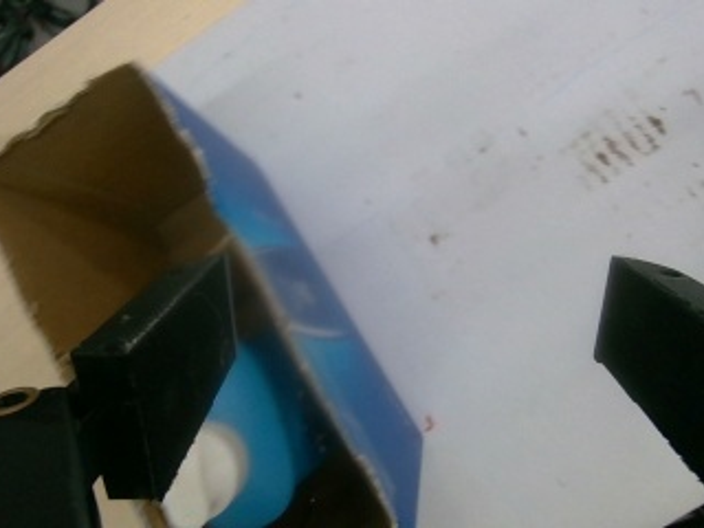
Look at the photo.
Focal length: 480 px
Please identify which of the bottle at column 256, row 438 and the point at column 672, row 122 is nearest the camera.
the bottle at column 256, row 438
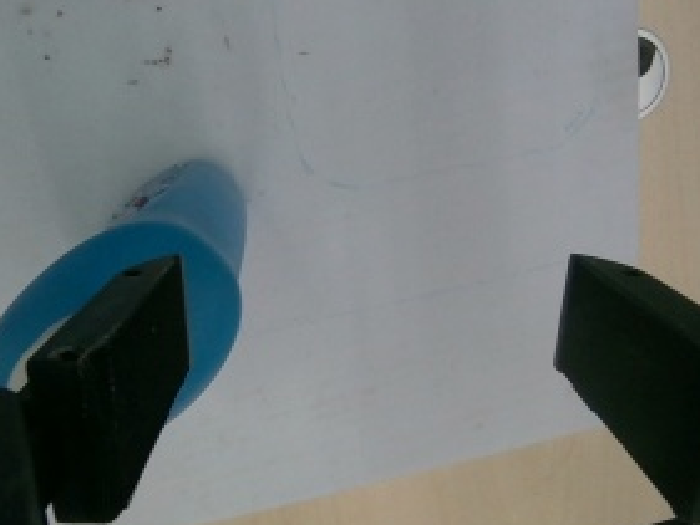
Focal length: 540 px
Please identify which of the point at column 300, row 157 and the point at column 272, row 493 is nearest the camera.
the point at column 300, row 157
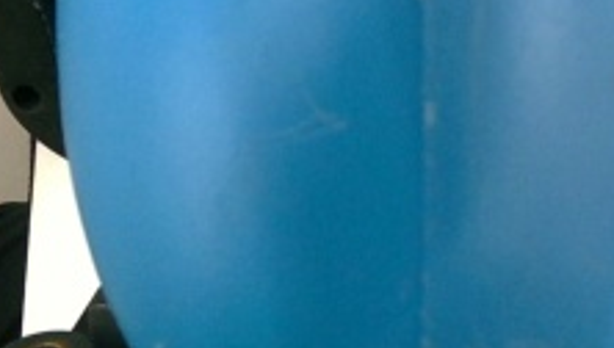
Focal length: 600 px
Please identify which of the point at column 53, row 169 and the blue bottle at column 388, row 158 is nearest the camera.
the blue bottle at column 388, row 158
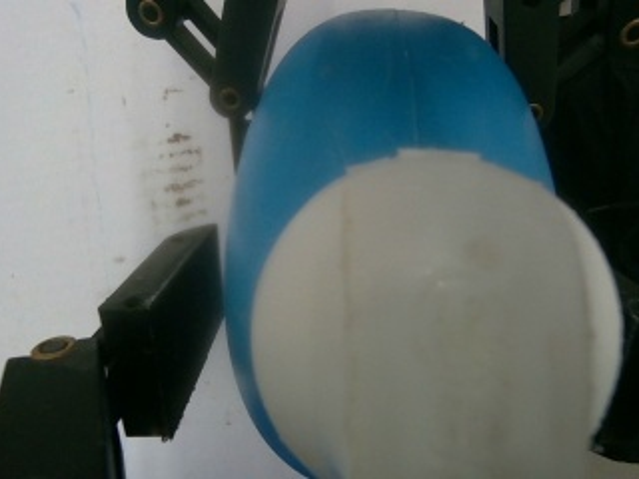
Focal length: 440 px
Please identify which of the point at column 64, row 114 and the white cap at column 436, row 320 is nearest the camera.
the white cap at column 436, row 320
